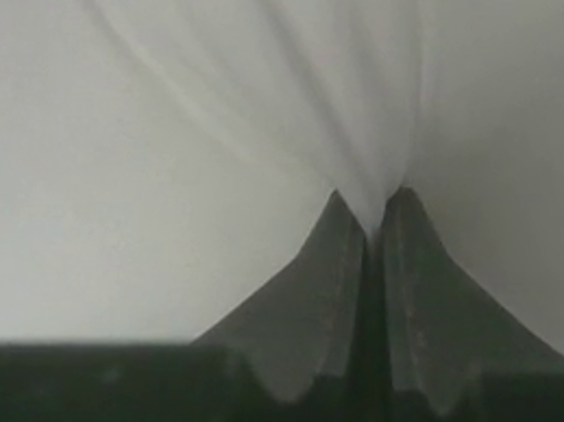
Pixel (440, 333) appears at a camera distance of 85mm.
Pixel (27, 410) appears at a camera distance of 35mm.
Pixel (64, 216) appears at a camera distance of 207mm.
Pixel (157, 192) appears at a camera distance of 202mm.
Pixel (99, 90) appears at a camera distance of 211mm.
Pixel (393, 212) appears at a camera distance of 129mm.
